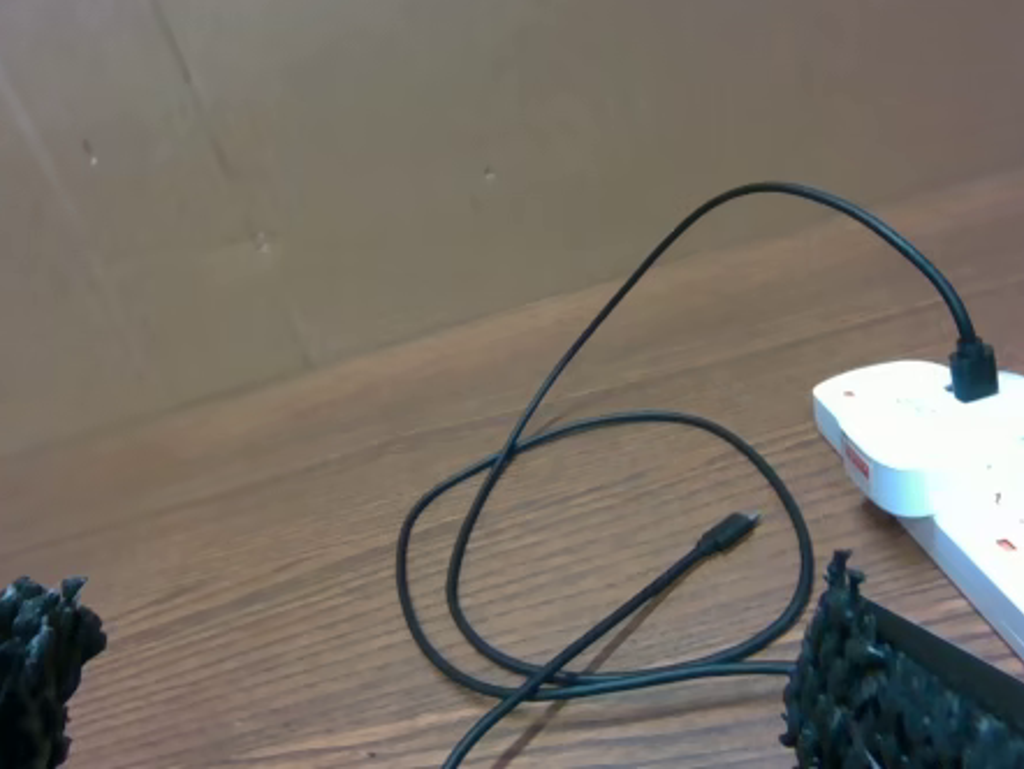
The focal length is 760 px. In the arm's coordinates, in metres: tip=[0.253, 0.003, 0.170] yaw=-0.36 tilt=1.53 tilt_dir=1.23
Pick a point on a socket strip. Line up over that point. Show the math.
Socket strip: pixel (1008, 503)
Going straight down, the gripper lands: below the image
Offset right in the image: about 0.165 m
Offset up in the image: about 0.151 m
Image right, in the arm's axes = (cos(yaw), sin(yaw)) = (cos(-0.36), sin(-0.36)) = (0.936, -0.352)
Image up, in the arm's axes = (-sin(yaw), cos(yaw)) = (0.352, 0.936)
Move = offset right * image right + offset up * image up = 0.165 * (0.936, -0.352) + 0.151 * (0.352, 0.936) = (0.208, 0.083) m
Target = tip + move = (0.253, 0.003) + (0.208, 0.083) = (0.461, 0.086) m
Length of the move = sqrt(0.208^2 + 0.083^2) = 0.224 m
Already lined up (within 0.02 m)? 0.224 >= 0.02, so no
